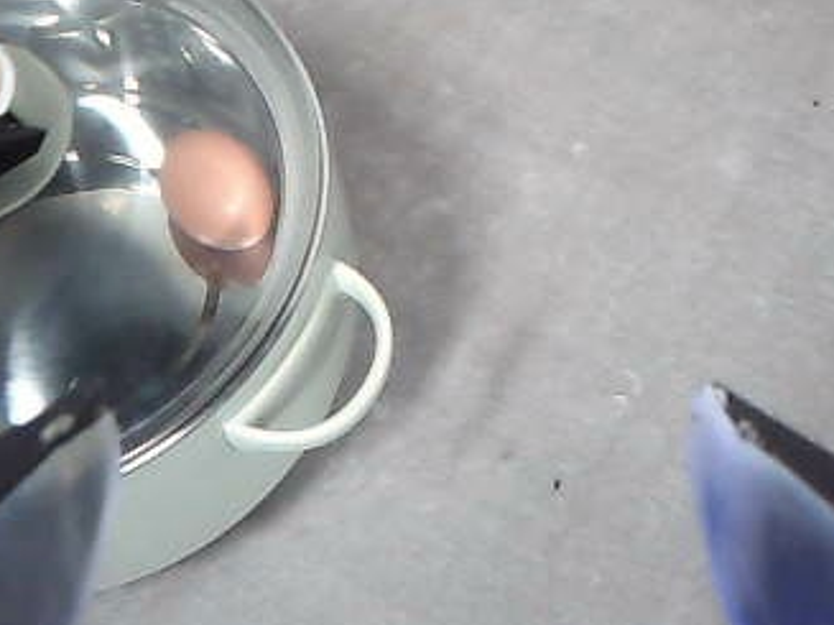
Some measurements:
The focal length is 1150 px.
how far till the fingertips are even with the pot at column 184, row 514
The pot at column 184, row 514 is 0.228 m ahead.
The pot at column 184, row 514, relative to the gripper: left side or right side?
Should be left.
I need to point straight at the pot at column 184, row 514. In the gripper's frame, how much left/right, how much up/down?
Go 0.078 m to the left and 0.185 m down.
